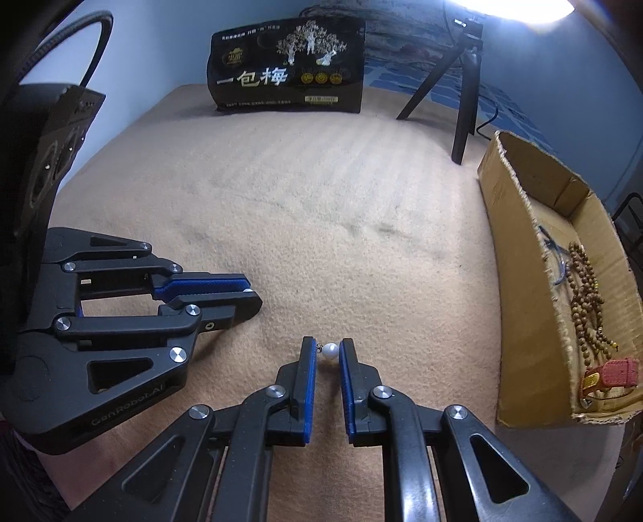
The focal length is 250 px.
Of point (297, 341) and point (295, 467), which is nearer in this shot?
point (295, 467)

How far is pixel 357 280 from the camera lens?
154mm

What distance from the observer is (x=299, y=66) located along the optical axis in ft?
0.816

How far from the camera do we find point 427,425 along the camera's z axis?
2.58 inches

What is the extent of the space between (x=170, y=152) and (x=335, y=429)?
35.7cm

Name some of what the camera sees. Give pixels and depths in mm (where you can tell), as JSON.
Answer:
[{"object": "open cardboard box", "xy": [519, 281], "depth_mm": 119}, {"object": "wooden bead string", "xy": [587, 289]}, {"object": "red strap", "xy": [611, 376]}]

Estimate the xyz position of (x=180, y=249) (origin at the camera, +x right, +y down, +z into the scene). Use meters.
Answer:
(-0.111, -0.023, 0.170)

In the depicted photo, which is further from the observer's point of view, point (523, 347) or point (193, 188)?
point (193, 188)

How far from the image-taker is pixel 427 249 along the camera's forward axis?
168mm

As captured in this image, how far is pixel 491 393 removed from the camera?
0.376 ft

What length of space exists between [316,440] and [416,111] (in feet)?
1.461

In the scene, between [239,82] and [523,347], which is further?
[239,82]

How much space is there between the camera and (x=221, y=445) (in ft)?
0.201

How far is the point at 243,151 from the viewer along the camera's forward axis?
0.240m

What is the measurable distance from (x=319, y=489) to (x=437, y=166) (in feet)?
0.972

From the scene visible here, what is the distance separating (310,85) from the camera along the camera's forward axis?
0.266 m

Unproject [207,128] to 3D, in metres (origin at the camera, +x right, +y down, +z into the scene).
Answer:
(-0.168, -0.219, 0.283)

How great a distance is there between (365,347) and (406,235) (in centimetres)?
9.0
